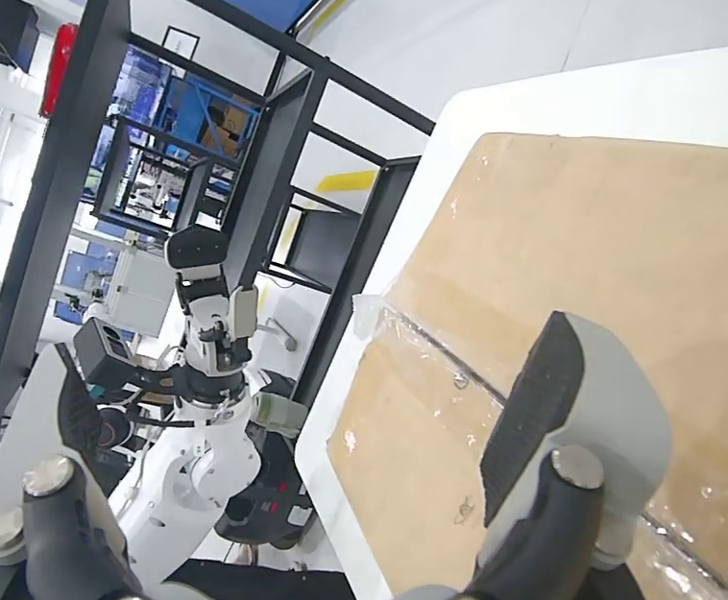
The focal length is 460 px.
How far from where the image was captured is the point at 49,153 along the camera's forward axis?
62.0 centimetres

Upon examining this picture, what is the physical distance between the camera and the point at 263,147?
1.037 meters

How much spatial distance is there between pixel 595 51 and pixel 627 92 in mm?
1019

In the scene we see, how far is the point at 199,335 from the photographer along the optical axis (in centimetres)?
40.1

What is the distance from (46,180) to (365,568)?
66.5 cm

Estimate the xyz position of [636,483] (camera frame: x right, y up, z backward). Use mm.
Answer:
(45, -32, -81)

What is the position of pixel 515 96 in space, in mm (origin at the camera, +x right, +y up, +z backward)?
(177, 232, -561)

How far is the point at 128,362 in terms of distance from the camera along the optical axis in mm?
379

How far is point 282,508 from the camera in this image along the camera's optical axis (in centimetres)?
136.3

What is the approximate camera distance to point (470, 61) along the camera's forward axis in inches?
67.48

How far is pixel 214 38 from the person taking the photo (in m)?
3.539

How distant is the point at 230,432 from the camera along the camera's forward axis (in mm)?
452

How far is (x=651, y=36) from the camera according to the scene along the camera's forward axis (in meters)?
1.119

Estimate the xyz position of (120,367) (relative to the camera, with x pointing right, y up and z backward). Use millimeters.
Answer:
(-205, -63, -373)
